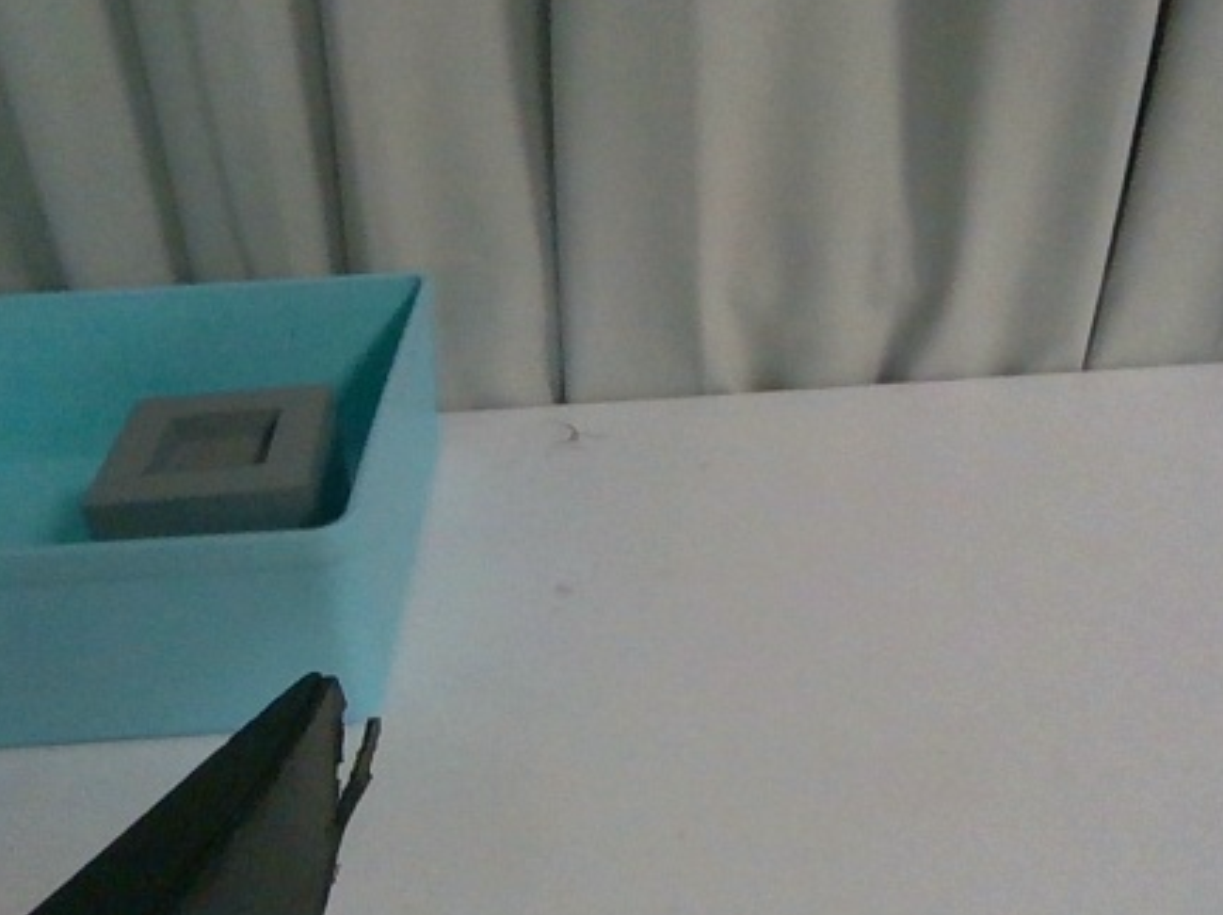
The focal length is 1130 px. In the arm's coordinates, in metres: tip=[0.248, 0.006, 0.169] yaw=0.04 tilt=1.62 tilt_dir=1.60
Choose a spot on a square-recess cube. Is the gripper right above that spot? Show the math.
Square-recess cube: at (199, 461)
Going straight down, the gripper lands: below the picture
Gap right in the picture ≈ -0.212 m
Gap up in the picture ≈ 0.342 m
Picture right, in the arm's axes = (cos(yaw), sin(yaw)) = (cos(0.04), sin(0.04)) = (0.999, 0.040)
Picture up, in the arm's axes = (-sin(yaw), cos(yaw)) = (-0.040, 0.999)
Move = gap right × picture right + gap up × picture up = -0.212 × (0.999, 0.040) + 0.342 × (-0.040, 0.999) = (-0.225, 0.333) m
New position = tip + move = (0.248, 0.006) + (-0.225, 0.333) = (0.023, 0.339) m
Length of the move = √((-0.225)² + 0.333²) = 0.402 m
Lined up (within 0.02 m)? 0.402 ≥ 0.02, so no
